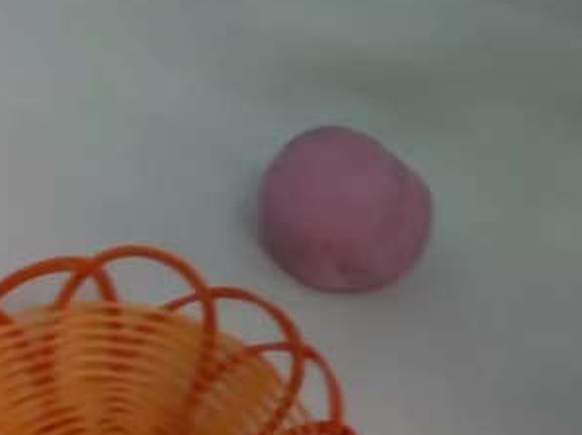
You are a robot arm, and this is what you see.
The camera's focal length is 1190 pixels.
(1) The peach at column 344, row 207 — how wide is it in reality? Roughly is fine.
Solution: 62 mm.
